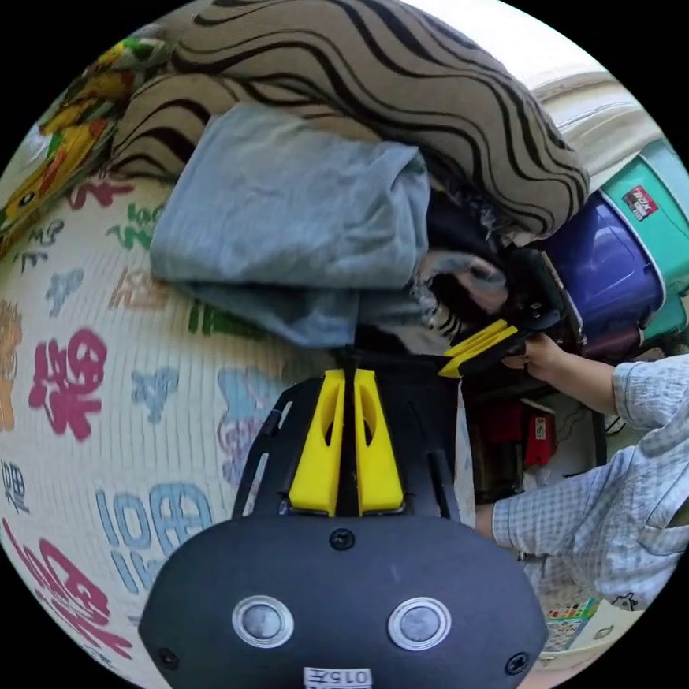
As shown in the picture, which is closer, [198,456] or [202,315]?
[198,456]

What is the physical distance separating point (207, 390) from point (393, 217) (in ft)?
0.839

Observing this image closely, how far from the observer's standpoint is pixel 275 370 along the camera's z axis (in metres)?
0.251

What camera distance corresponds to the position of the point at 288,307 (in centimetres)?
22.2

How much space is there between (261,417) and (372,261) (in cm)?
19.4

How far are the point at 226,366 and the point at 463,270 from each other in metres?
0.306

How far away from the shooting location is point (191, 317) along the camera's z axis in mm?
215

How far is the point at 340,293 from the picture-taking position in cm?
22.6

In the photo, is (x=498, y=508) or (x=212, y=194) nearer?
(x=212, y=194)

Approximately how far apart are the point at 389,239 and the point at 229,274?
0.154 meters

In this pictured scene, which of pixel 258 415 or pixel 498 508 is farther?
pixel 498 508

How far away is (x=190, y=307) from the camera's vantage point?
0.714 feet

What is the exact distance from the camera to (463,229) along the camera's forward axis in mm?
235

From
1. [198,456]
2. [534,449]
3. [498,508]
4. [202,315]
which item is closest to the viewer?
[198,456]

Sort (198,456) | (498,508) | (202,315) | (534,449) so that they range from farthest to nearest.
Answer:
(534,449) > (498,508) > (202,315) > (198,456)

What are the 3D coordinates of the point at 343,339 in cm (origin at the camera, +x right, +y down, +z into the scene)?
(-0.1, -0.5, 22.3)

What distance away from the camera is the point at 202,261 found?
0.172 meters

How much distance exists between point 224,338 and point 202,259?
0.303 ft

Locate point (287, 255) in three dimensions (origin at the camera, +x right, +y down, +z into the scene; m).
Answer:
(-0.052, -0.082, 0.191)

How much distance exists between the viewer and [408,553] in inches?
1.43

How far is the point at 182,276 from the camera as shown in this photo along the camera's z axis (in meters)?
0.178

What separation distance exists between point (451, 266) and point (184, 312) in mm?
322

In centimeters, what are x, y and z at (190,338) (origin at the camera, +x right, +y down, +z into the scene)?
(-16.7, -1.0, 20.7)
